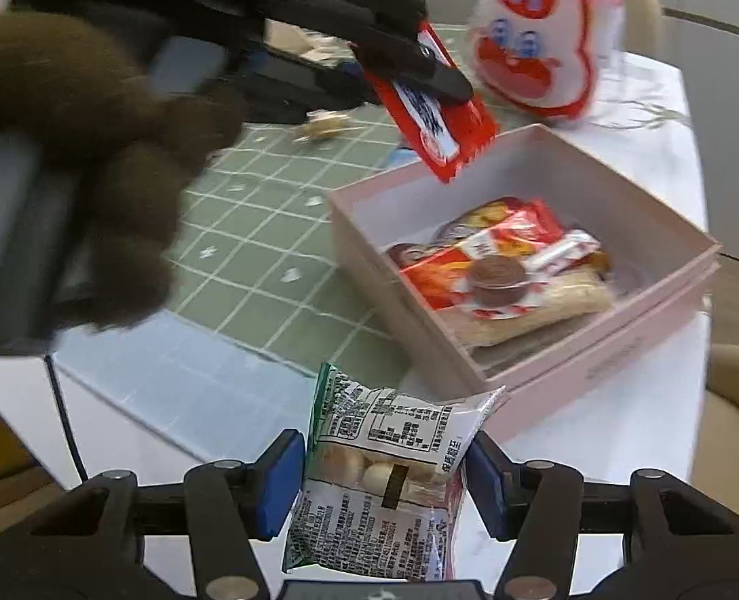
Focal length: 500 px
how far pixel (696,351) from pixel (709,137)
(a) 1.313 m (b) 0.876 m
a
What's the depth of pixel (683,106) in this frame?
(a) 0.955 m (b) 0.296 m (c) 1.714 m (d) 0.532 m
d
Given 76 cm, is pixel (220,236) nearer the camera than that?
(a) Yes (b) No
a
